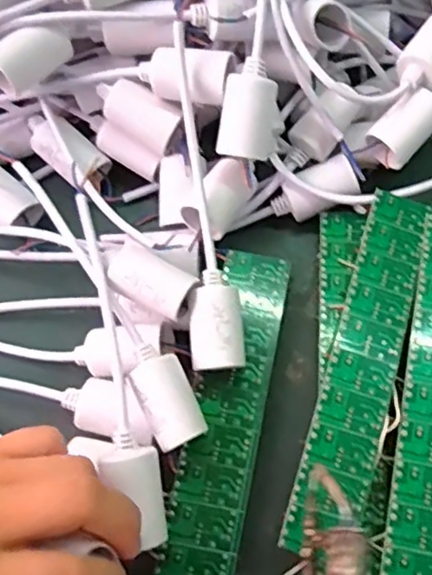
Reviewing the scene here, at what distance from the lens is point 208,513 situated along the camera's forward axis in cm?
32.1

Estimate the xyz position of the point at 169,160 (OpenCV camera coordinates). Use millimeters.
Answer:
(-27, -77, 383)

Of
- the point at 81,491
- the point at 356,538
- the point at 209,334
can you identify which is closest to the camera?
the point at 356,538

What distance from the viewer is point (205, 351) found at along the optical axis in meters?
0.327

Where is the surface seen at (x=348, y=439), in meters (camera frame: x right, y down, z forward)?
(0.067, 0.077, 0.310)

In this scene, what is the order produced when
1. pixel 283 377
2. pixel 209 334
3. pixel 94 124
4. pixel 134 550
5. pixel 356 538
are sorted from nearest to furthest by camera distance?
pixel 356 538 → pixel 134 550 → pixel 209 334 → pixel 283 377 → pixel 94 124

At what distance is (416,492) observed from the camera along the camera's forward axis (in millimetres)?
300

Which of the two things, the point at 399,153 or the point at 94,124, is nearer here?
the point at 399,153

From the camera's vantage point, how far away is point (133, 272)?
0.332 m

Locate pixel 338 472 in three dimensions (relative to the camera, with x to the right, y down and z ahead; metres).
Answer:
(0.061, 0.091, 0.302)

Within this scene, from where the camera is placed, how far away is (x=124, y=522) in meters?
0.259

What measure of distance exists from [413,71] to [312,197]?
9.3 centimetres

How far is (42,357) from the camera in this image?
36.8 cm

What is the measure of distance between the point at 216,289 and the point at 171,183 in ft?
0.287

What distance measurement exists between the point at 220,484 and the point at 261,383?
0.188 ft

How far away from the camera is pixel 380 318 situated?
0.334 meters

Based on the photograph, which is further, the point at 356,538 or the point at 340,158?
the point at 340,158

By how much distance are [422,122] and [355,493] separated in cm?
21.4

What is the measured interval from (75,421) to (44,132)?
0.180 meters

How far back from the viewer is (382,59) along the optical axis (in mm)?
400

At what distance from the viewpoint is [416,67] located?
350 mm

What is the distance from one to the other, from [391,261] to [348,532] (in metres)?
0.175

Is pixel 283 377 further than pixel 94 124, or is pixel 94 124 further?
pixel 94 124
